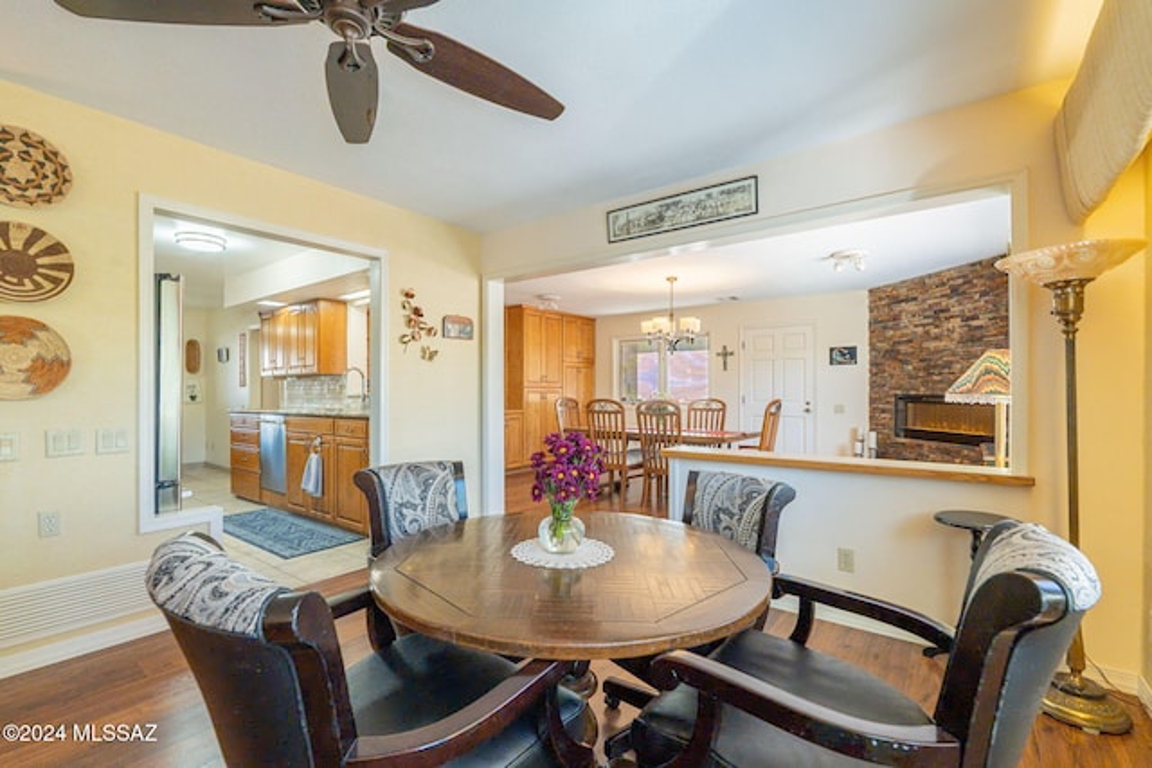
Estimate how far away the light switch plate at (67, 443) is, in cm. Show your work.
Endpoints: (45, 443), (85, 443)
Physical span ≈ 17.5 cm
Span in pixels = 85 - 45 = 40 px
Focal length ≈ 500 px
Depth = focal length × physical span / span in pixels = 500 × 17.5 / 40 = 218.8 cm
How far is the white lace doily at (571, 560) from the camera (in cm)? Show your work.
Endpoints: (510, 553), (614, 553)
Physical span ≈ 31.3 cm
Span in pixels = 614 - 510 = 104 px
Depth = focal length × physical span / span in pixels = 500 × 31.3 / 104 = 150.5 cm
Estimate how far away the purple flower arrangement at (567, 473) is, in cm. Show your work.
Endpoints: (573, 431), (573, 506)
Physical span ≈ 22.8 cm
Span in pixels = 506 - 431 = 75 px
Depth = focal length × physical span / span in pixels = 500 × 22.8 / 75 = 152.0 cm
